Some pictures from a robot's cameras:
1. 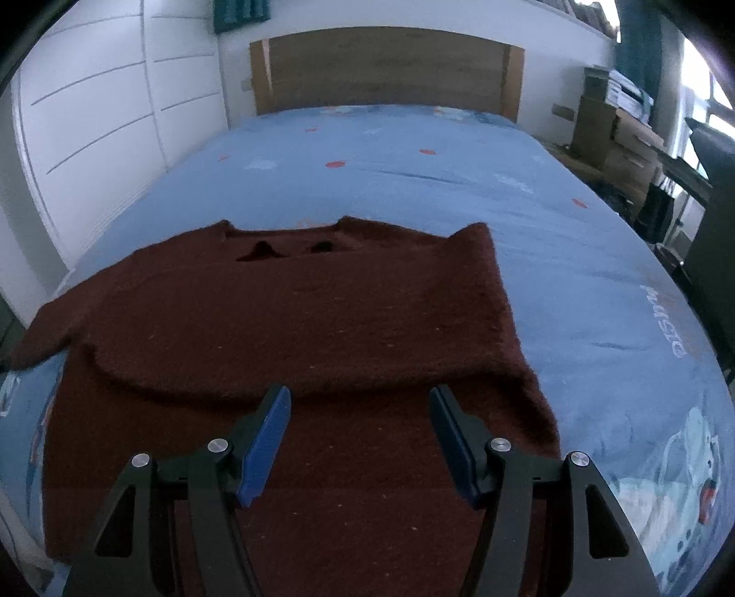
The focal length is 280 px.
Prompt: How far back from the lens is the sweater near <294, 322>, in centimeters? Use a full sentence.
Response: The sweater near <294, 322> has a depth from the camera of 21.5cm.

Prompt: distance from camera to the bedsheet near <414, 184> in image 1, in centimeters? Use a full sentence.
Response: The camera sees the bedsheet near <414, 184> in image 1 at a depth of 44.3cm.

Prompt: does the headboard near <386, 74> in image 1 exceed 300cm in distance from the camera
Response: no

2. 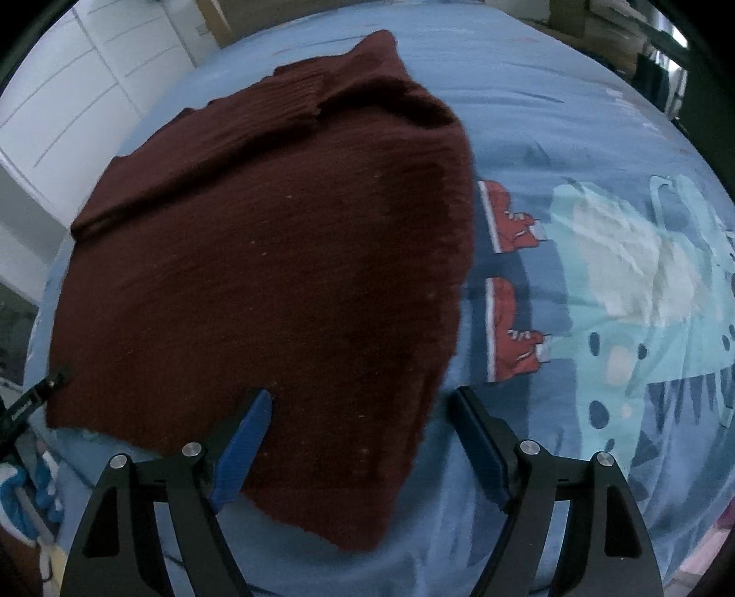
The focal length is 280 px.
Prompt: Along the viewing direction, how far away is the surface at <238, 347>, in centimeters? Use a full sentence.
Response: From the lens, the surface at <238, 347> is about 12.4cm away.

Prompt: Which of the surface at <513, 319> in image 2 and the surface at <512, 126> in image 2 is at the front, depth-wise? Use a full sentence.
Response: In the depth comparison of the surface at <513, 319> in image 2 and the surface at <512, 126> in image 2, the closer one is the surface at <513, 319> in image 2.

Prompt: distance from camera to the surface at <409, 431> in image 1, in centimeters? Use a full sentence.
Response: From where the picture was taken, the surface at <409, 431> in image 1 is about 16.5cm away.

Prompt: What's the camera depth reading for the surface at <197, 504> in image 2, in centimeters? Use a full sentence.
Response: The distance from the camera to the surface at <197, 504> in image 2 is 4.8cm.

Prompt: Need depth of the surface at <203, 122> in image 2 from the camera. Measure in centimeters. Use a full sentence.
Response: The depth of the surface at <203, 122> in image 2 is 21.9cm.

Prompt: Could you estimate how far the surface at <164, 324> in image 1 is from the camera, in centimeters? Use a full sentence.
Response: The depth of the surface at <164, 324> in image 1 is 22.2cm.

